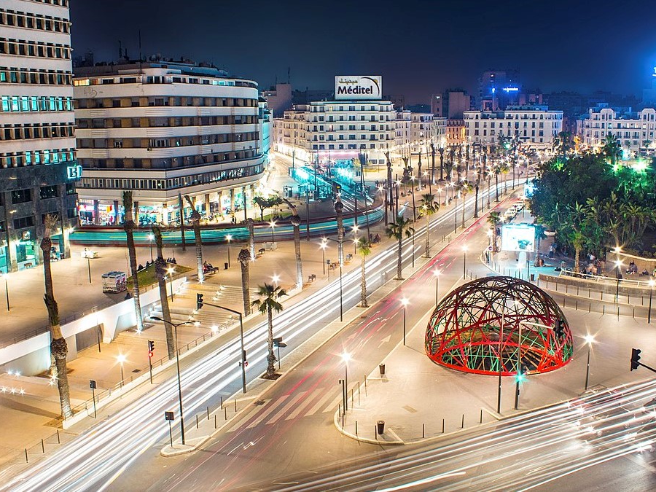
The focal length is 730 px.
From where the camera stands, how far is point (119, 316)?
6562 centimetres

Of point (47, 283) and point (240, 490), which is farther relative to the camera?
point (47, 283)

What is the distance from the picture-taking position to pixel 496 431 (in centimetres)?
4231

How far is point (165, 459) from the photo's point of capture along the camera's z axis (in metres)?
40.5

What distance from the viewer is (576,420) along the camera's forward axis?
1705 inches

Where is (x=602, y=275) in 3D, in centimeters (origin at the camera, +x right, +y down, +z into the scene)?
(2900, 308, 7654)

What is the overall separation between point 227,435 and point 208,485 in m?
5.96

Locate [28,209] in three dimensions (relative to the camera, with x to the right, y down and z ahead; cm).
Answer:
(-3247, -394, 7947)

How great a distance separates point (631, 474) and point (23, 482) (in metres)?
31.2

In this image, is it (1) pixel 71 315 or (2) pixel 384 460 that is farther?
(1) pixel 71 315

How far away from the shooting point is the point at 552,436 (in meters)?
41.3

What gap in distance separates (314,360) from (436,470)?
63.4 feet

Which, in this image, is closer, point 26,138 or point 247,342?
point 247,342

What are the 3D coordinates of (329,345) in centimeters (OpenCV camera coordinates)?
(10, 809, 5904)

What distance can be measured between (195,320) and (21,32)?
3770 centimetres

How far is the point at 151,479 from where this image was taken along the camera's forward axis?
38122 mm

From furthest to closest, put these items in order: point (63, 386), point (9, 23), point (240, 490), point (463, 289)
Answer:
point (9, 23) > point (463, 289) > point (63, 386) > point (240, 490)

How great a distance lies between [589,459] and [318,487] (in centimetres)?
1454

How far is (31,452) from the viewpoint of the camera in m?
41.8

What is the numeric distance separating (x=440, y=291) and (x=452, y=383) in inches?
1040

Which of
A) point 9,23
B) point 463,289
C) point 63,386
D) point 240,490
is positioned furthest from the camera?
point 9,23

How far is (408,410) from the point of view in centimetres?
4549

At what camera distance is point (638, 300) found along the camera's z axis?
228 ft
